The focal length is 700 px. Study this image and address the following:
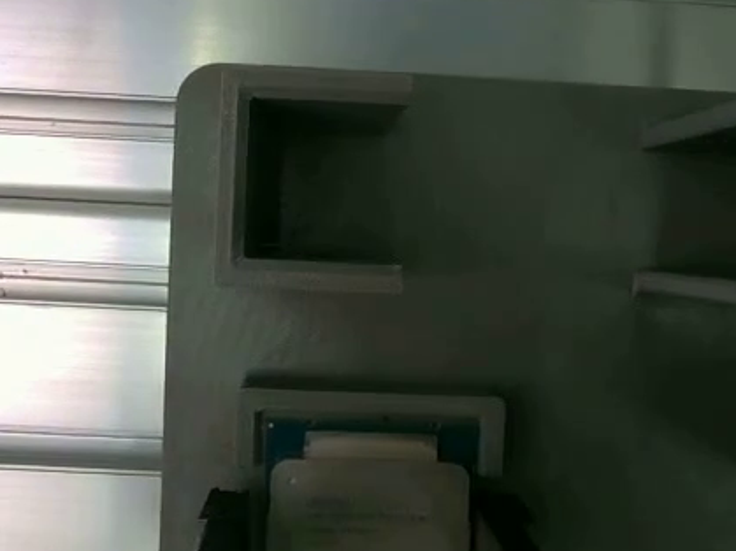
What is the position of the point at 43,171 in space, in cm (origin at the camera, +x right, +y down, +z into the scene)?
(-7.6, -2.4, 15.6)

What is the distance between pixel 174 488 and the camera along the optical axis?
0.158m

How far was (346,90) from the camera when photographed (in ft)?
0.397

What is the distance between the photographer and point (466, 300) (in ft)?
0.531

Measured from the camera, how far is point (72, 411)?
0.529 feet

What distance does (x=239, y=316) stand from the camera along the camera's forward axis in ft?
0.514

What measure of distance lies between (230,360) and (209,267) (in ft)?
0.071

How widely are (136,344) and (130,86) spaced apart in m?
0.060

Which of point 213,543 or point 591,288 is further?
point 591,288

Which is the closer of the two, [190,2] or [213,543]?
[213,543]

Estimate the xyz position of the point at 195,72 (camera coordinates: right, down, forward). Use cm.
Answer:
(-3.9, -4.6, 15.3)

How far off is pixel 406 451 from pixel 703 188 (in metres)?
0.091

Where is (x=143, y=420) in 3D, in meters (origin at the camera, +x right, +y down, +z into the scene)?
(-0.053, 0.034, 0.163)

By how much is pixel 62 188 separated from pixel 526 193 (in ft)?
0.353

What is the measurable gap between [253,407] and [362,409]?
0.076 ft

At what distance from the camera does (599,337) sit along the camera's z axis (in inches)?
6.52

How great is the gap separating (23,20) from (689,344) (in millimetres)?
173

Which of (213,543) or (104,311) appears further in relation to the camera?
(104,311)

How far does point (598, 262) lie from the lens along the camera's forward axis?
0.164 meters

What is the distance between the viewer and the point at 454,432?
152 mm

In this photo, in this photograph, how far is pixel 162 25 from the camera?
0.510 feet
